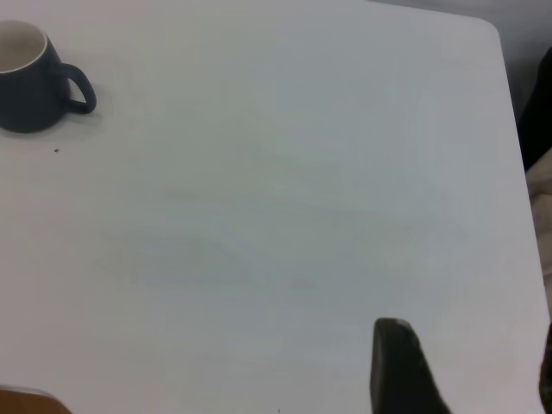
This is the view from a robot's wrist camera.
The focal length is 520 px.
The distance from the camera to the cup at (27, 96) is 20.2 inches.
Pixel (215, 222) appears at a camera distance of 21.0 inches.
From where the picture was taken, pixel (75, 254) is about 19.7 inches away.
